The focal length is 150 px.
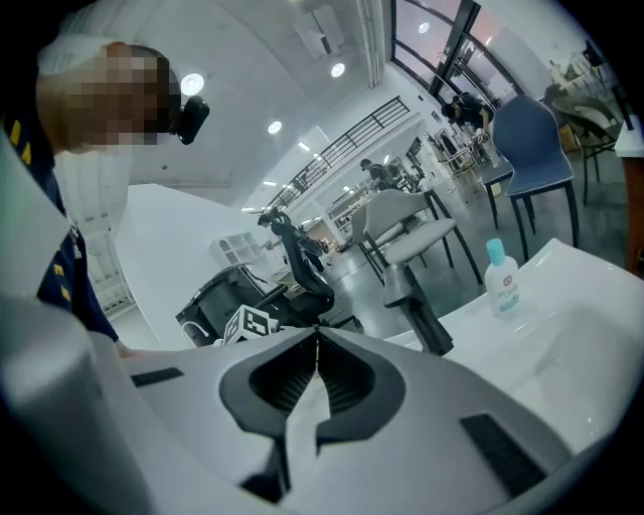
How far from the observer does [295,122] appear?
179.92 inches

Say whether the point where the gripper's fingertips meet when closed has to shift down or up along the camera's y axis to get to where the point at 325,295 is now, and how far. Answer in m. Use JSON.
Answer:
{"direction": "down", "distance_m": 0.221}

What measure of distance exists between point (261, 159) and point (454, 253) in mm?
6945

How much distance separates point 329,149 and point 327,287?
6.061 m

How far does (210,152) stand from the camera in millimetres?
3946

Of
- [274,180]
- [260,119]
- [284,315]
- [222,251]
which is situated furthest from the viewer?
[274,180]

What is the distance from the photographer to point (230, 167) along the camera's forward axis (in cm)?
507.7

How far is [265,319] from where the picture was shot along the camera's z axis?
0.863 feet

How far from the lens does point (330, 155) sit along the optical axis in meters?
5.291

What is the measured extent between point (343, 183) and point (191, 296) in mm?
5836

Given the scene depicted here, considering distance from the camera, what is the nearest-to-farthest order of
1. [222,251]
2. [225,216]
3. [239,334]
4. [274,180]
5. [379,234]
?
[239,334]
[379,234]
[222,251]
[225,216]
[274,180]

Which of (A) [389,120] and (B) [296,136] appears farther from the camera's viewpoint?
(B) [296,136]

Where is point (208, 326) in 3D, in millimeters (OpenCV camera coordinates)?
(-1139, 738, 1249)

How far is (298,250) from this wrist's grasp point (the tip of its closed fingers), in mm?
870

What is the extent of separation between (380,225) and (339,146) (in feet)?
18.575

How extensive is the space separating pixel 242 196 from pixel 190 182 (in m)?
2.436

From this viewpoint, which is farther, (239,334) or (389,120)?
(389,120)

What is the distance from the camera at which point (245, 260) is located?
2749 millimetres

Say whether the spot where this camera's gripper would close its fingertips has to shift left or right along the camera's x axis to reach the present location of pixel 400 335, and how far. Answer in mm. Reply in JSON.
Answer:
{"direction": "right", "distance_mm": 177}

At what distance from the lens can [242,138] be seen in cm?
418.3

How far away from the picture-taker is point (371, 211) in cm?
106.4

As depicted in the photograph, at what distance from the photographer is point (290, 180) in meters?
6.046

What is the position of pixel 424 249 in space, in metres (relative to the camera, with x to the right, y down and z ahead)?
(0.498, -0.019, 0.649)

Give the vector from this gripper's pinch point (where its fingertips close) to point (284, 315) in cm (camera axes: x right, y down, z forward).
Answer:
(-20.7, 30.6, 72.9)

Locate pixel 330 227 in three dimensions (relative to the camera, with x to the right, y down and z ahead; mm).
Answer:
(369, -1004, 5744)

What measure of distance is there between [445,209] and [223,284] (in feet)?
5.606

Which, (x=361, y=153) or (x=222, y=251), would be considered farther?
(x=361, y=153)
